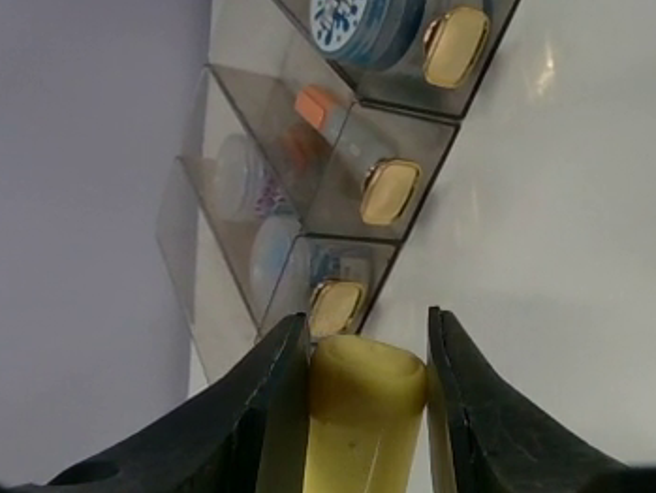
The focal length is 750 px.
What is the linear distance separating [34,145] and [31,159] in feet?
0.04

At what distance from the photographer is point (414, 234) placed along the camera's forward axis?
41.3 cm

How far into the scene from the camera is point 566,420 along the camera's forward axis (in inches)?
12.14

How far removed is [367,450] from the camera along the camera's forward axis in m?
0.15

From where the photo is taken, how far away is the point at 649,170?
28.0 cm

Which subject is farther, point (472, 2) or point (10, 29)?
point (10, 29)

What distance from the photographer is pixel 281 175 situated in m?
0.44

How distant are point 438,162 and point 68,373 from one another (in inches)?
17.44

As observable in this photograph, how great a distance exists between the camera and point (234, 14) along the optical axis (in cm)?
52.9

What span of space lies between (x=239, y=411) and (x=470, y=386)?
0.103 ft

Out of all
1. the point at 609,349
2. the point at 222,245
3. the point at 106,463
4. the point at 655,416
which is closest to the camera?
the point at 106,463

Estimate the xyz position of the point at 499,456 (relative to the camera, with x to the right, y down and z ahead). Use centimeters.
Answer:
(1.8, 2.2, 7.7)

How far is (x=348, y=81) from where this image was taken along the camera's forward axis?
1.212 feet

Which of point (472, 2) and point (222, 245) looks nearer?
point (472, 2)

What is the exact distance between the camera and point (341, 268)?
419 millimetres

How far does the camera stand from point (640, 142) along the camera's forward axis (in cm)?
28.5

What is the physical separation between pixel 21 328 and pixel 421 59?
1.546 feet

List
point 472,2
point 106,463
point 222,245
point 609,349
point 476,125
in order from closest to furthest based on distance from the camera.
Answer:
point 106,463 → point 609,349 → point 472,2 → point 476,125 → point 222,245

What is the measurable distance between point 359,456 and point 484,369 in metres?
0.05

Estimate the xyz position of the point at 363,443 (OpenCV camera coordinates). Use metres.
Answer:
(0.007, 0.039, 0.147)

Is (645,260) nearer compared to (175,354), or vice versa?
(645,260)

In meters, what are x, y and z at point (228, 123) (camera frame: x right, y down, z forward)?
(-0.074, -0.093, 0.569)
